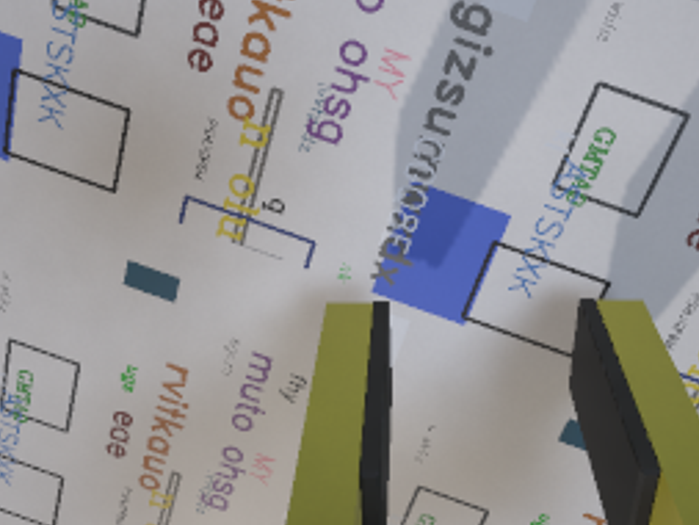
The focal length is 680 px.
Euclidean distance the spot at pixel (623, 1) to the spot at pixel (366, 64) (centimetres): 4
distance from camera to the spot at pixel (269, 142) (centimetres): 11
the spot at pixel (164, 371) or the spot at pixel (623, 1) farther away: spot at pixel (164, 371)
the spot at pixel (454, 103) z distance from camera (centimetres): 10
